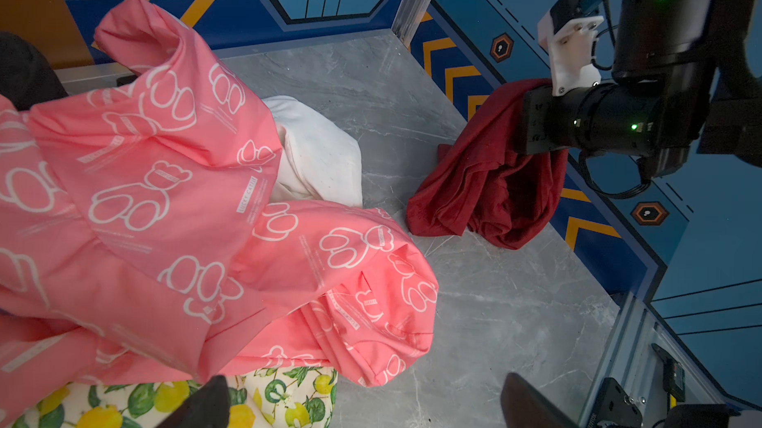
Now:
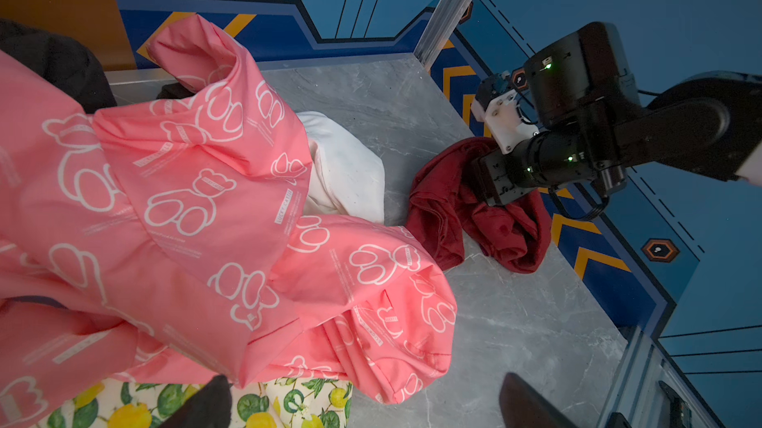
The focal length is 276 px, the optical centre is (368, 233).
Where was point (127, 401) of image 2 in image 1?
[95, 404]
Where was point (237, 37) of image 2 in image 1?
[197, 22]
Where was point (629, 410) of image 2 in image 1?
[622, 375]
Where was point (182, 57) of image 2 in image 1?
[130, 45]
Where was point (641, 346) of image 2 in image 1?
[633, 311]
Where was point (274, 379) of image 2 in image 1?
[252, 371]
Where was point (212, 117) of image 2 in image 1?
[157, 104]
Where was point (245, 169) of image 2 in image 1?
[207, 159]
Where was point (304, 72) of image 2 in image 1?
[273, 56]
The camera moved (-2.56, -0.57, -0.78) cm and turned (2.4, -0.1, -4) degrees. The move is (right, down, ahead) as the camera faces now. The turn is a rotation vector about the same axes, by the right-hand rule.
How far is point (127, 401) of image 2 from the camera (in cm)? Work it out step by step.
In image 1: (95, 404)
Lens distortion: small, but non-square pixels can throw off triangulation
Estimated depth: about 18.8 cm
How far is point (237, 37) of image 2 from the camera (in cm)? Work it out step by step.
In image 1: (197, 22)
Lens distortion: small, but non-square pixels can throw off triangulation
Estimated depth: about 42.0 cm
